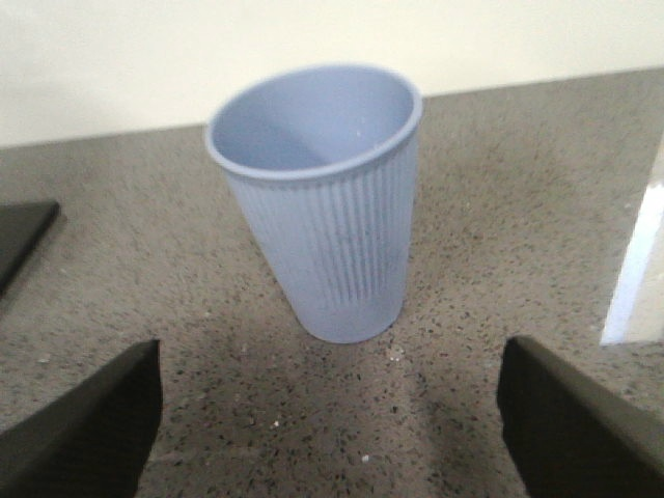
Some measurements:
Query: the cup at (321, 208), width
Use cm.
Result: I'd estimate 7.0 cm.
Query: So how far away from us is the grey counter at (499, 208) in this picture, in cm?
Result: That's 30.0 cm.
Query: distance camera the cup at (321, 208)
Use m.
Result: 0.172 m.
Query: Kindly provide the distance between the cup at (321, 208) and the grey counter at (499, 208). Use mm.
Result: Best guess: 163 mm.
